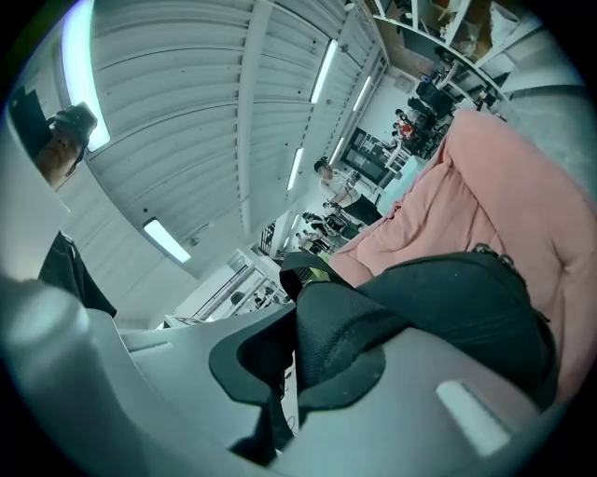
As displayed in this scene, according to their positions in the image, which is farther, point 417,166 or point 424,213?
point 417,166

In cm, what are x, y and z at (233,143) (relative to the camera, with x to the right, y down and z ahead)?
(-108.6, -147.2, 193.4)

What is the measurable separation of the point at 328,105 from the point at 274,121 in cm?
208.9

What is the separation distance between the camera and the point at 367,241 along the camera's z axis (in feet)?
1.425

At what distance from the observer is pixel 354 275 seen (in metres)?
0.465

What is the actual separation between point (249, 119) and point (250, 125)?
0.094m

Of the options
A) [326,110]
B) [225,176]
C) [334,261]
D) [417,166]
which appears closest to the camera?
[334,261]

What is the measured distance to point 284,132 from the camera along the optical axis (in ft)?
8.876

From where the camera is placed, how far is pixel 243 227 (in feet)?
13.063

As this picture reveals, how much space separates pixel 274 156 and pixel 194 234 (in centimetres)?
244.7

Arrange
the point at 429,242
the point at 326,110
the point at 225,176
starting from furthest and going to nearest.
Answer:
the point at 326,110, the point at 225,176, the point at 429,242

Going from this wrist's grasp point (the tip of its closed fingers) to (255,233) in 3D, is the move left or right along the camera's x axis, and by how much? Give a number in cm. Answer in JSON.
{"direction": "left", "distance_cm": 141.5}

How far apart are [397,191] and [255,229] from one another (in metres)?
3.937

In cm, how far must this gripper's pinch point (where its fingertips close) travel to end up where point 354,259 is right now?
43.1

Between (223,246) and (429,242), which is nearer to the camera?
(429,242)

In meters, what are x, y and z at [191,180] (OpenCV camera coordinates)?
(-1.650, -0.806, 1.749)

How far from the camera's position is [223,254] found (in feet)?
12.054

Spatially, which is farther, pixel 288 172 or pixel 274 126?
pixel 288 172

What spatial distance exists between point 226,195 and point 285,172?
6.437 feet

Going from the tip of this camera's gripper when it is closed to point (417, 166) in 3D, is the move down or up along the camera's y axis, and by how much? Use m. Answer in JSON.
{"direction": "up", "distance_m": 0.678}

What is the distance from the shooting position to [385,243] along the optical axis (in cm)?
36.2

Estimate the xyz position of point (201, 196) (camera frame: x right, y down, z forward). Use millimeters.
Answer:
(-1714, -642, 2092)

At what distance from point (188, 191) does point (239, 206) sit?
1414 mm

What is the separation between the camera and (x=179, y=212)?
74.29 inches

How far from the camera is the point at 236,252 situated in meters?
3.914

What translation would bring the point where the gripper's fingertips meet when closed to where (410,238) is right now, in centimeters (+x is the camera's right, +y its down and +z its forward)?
(28.6, -3.9, 19.6)

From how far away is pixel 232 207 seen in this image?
117.34 inches
